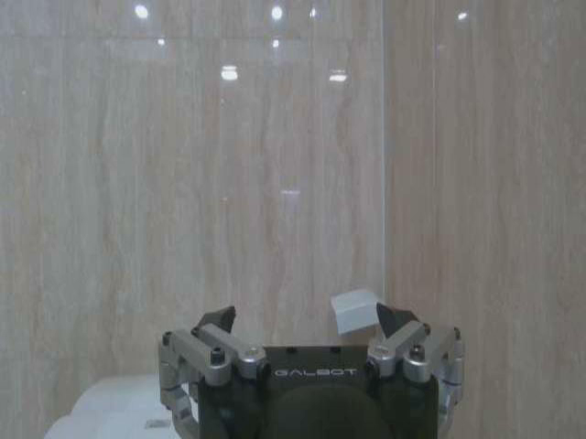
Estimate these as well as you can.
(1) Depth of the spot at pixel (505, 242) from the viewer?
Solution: ~36.4 cm
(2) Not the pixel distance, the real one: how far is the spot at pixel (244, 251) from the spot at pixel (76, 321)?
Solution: ~43.8 cm
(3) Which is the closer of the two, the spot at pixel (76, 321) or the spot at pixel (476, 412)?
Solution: the spot at pixel (476, 412)
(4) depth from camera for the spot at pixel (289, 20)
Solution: ~74.8 cm
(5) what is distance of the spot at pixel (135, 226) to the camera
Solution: ~73.4 cm
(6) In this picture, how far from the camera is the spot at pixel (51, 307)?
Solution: ~72.7 cm
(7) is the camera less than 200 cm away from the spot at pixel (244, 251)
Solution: yes
